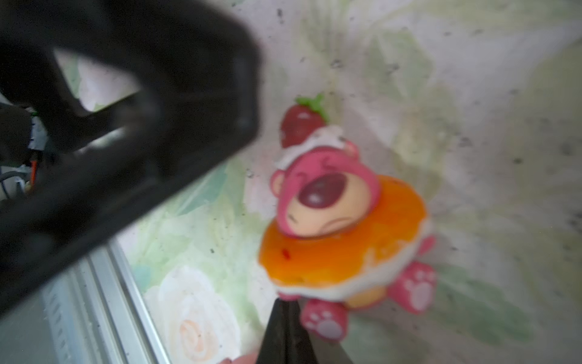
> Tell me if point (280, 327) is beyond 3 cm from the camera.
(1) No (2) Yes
(2)
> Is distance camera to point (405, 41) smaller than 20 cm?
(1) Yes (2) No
(1)
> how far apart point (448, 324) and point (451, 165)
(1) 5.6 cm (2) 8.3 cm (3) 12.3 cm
(1)
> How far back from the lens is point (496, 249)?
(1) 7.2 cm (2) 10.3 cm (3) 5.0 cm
(1)
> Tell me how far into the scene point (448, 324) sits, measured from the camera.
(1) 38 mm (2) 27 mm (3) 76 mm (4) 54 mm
(3)
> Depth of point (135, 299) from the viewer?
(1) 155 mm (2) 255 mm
(1)
